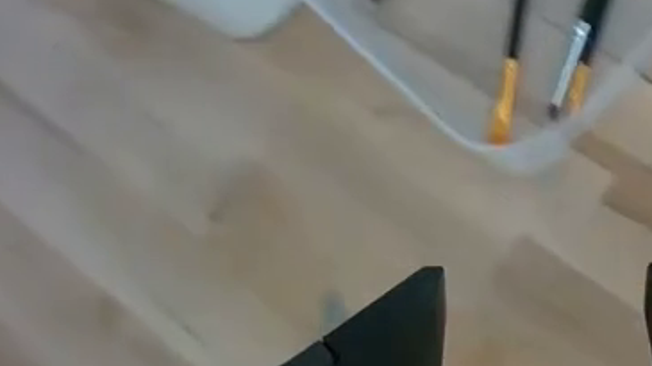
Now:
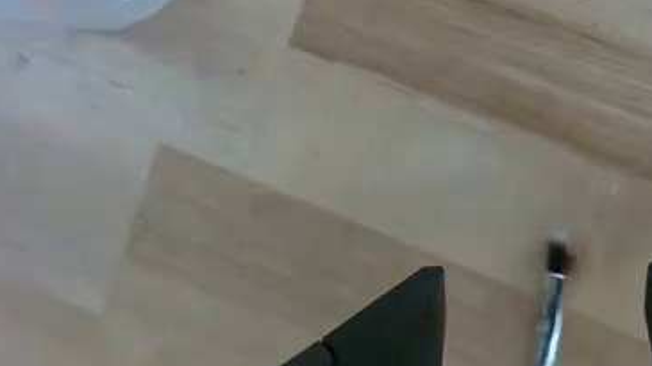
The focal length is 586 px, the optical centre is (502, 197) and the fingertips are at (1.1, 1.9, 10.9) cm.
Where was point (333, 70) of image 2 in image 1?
[620, 218]
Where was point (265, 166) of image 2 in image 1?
[573, 257]
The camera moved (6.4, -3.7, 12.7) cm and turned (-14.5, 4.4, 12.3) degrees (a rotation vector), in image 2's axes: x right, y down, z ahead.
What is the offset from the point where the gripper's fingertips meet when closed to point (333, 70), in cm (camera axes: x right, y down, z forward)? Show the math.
Match in image 1: (620, 218)
Lens distortion: small
Without the rotation = (620, 218) rotated by (14.5, -4.4, -12.3) degrees = (562, 48)
Disparity in x = 562 - 333 = 229 px
Pixels from centre = 562 - 502 = 60 px
Depth = (focal length * move right - pixels from centre * move ahead) / disparity = (586 * 6.4 - 60 * 12.7) / 229 = (3750.4 - 762) / 229 = 2988.4 / 229 = 13.0 cm
Right of the camera = (x - centre x) * depth / focal length = (333 - 502) * 13.0 / 586 = -3.7 cm
Down from the camera = (y - centre y) * depth / focal length = (70 - 197) * 13.0 / 586 = -2.8 cm
From the fingertips = (right, down, depth) - fingertips = (-3.7, -2.8, 13.0) - (1.1, 1.9, 10.9) = (-4.8, -4.7, 2.1) cm
Between the fingers? no
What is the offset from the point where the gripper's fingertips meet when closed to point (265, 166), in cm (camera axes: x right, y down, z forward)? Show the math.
Match in image 1: (573, 257)
Lens distortion: small
Without the rotation = (573, 257) rotated by (14.5, -4.4, -12.3) degrees = (523, 97)
Disparity in x = 523 - 265 = 258 px
Pixels from centre = 523 - 502 = 21 px
Depth = (focal length * move right - pixels from centre * move ahead) / disparity = (586 * 6.4 - 21 * 12.7) / 258 = (3750.4 - 266.7) / 258 = 3483.7 / 258 = 13.5 cm
Right of the camera = (x - centre x) * depth / focal length = (265 - 502) * 13.5 / 586 = -5.5 cm
Down from the camera = (y - centre y) * depth / focal length = (166 - 197) * 13.5 / 586 = -0.7 cm
From the fingertips = (right, down, depth) - fingertips = (-5.5, -0.7, 13.5) - (1.1, 1.9, 10.9) = (-6.6, -2.6, 2.6) cm
Between the fingers? no
